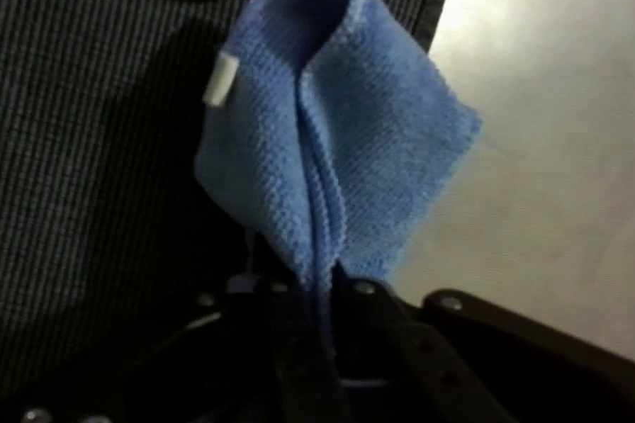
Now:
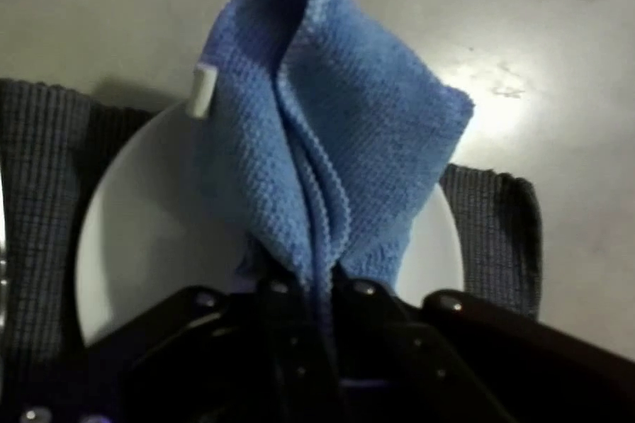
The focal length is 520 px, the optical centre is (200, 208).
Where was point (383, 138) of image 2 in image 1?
moved
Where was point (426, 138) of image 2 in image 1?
moved
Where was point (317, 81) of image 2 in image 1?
moved
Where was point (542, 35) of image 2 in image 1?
out of view
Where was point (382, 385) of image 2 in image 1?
on the gripper
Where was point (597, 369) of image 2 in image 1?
on the gripper
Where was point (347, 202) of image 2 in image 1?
moved
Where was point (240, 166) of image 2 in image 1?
moved
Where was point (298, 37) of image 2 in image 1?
moved
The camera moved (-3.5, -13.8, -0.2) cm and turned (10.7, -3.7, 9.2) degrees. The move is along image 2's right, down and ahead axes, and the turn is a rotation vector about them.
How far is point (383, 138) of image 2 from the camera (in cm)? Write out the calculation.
Match in image 1: it moved, so can't triangulate
Depth by eye ≈ 14.4 cm
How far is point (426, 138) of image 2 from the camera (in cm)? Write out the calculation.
Match in image 1: it moved, so can't triangulate
Depth by eye ≈ 14.7 cm
